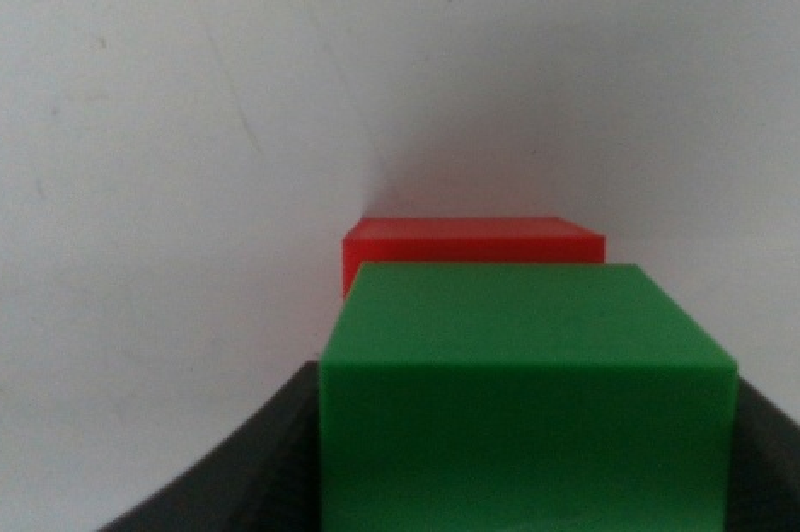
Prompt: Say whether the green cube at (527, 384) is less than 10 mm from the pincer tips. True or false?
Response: false

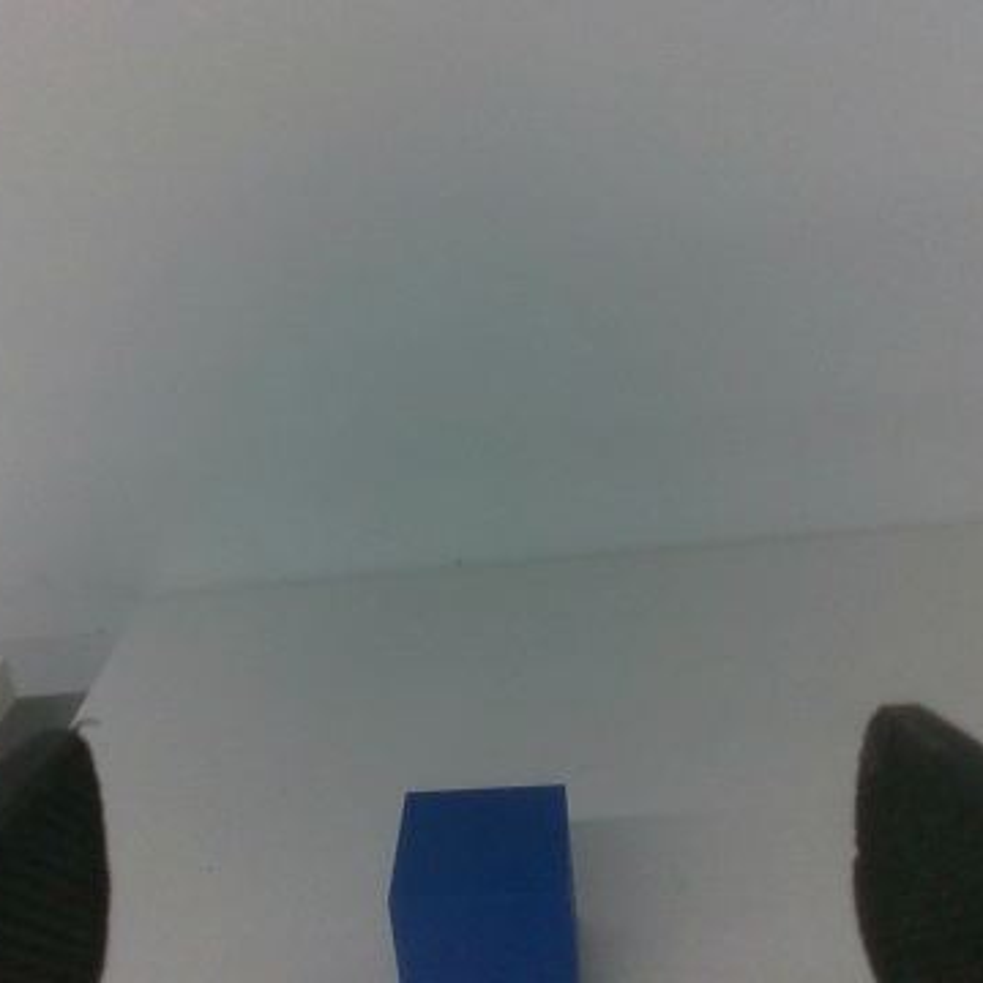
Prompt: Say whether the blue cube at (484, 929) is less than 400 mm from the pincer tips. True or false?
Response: true

